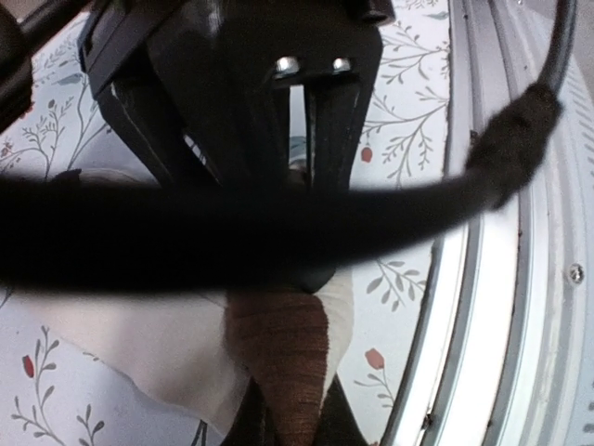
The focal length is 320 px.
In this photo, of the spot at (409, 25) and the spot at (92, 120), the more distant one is the spot at (409, 25).
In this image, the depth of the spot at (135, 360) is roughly 10 cm.
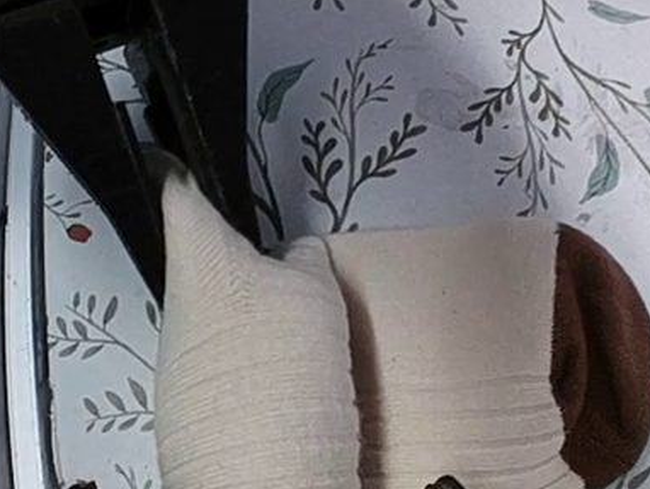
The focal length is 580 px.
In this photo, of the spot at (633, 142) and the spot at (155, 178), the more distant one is the spot at (633, 142).
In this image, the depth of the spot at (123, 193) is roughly 11 cm.
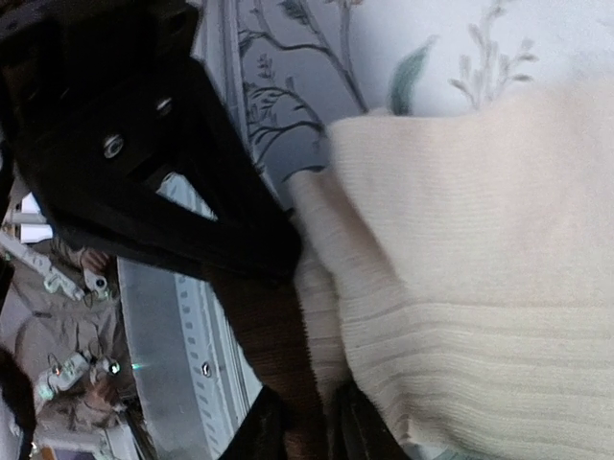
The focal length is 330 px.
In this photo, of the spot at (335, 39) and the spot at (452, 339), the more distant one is the spot at (335, 39).
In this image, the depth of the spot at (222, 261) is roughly 9 cm.
